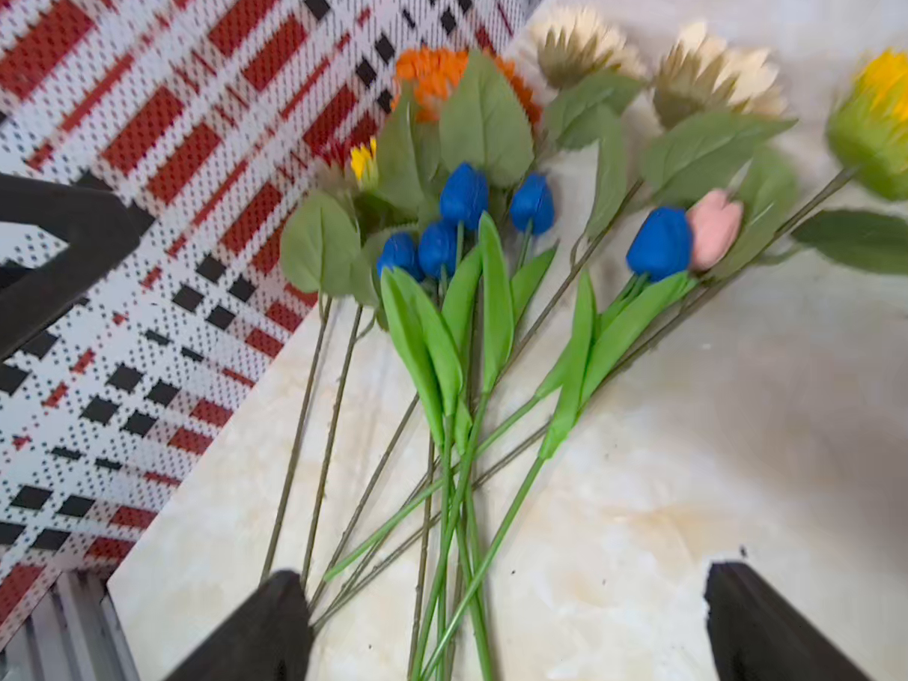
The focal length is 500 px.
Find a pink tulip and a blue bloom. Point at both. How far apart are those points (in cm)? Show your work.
Pink tulip: pixel (715, 216), depth ~ 29.8 cm
Blue bloom: pixel (660, 250), depth ~ 28.5 cm
Difference across the image ~ 4.2 cm
Depth difference = 29.8 - 28.5 = 1.3 cm
Distance = sqrt(difference across the image**2 + depth difference**2) = sqrt(4.2**2 + 1.3**2) = 4.4 cm
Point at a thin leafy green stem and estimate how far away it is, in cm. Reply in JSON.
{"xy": [326, 300], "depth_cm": 44.9}
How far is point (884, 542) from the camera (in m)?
0.23
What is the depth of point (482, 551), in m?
0.30
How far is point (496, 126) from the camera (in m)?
0.39
